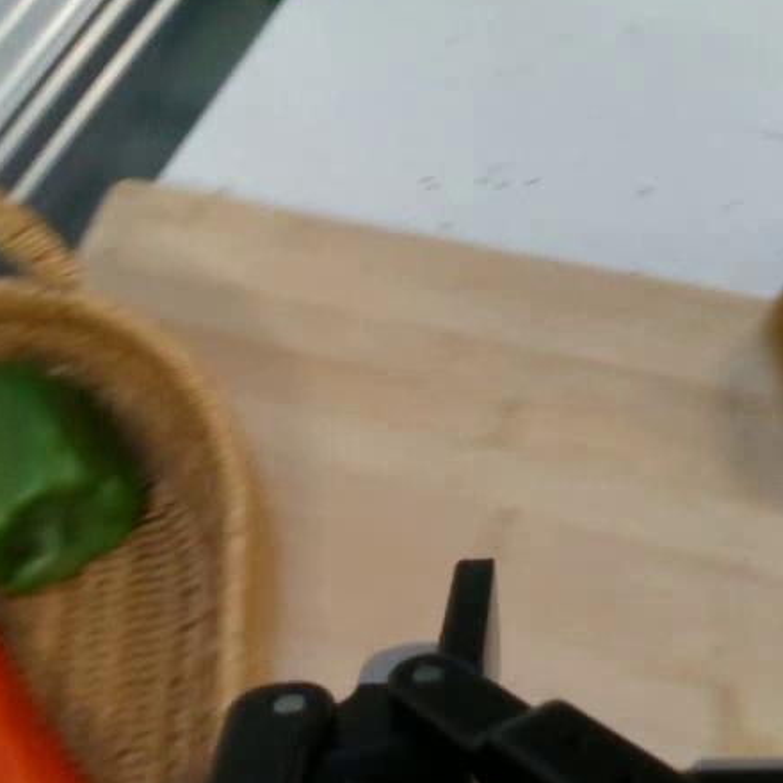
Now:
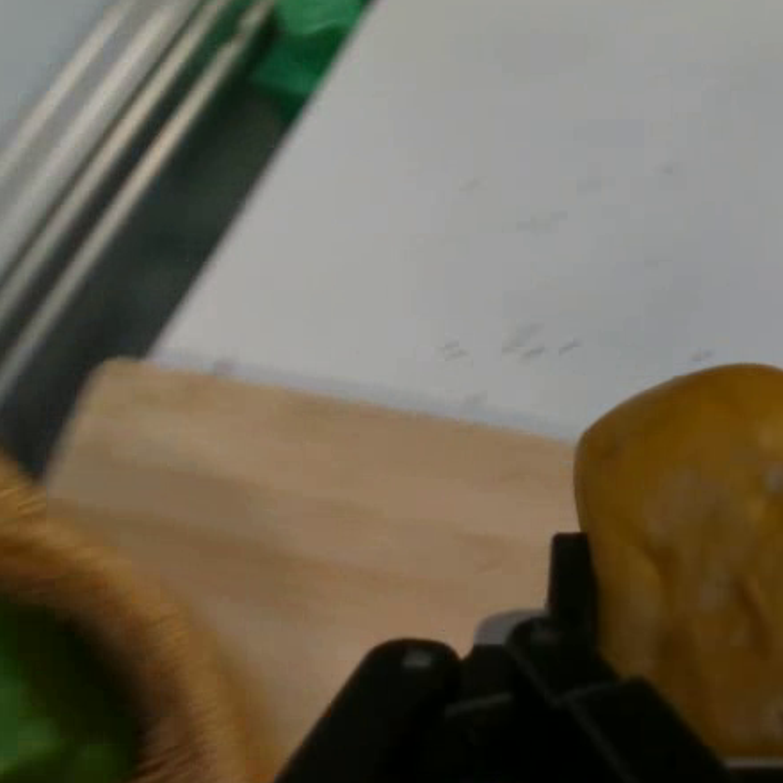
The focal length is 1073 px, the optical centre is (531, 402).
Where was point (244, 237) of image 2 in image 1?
[237, 84]
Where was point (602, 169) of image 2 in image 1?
[561, 33]
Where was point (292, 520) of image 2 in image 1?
[289, 319]
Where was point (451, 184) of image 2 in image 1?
[426, 42]
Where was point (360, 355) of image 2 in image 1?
[345, 187]
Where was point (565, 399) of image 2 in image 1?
[525, 227]
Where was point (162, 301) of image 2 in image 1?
[149, 155]
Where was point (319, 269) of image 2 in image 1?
[307, 113]
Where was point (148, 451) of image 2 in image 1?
[158, 261]
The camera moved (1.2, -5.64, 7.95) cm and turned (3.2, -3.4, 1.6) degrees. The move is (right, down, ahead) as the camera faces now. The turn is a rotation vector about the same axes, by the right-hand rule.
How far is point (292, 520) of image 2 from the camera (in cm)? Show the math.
Same point in image 1: (289, 319)
Lens distortion: small
Corrected for the turn = (289, 319) rotated by (-3.2, 3.4, -1.6) degrees = (354, 386)
Disparity in y = 386 - 520 = -134 px
Pixels from centre = 386 - 402 = -16 px
Depth = (focal length × move down - pixels from centre × move ahead) / disparity = (1073 × (-5.64) - (-16) × 7.95) / (-134) = (-6051.72 - (-127.2)) / (-134) = -5924.52 / (-134) = 44.2 cm
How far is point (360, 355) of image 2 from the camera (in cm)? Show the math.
Same point in image 1: (345, 187)
Lens distortion: small
Corrected for the turn = (345, 187) rotated by (-3.2, 3.4, -1.6) degrees = (406, 255)
Disparity in y = 255 - 355 = -100 px
Pixels from centre = 255 - 402 = -147 px
Depth = (focal length × move down - pixels from centre × move ahead) / disparity = (1073 × (-5.64) - (-147) × 7.95) / (-100) = (-6051.72 - (-1168.65)) / (-100) = -4883.07 / (-100) = 48.8 cm
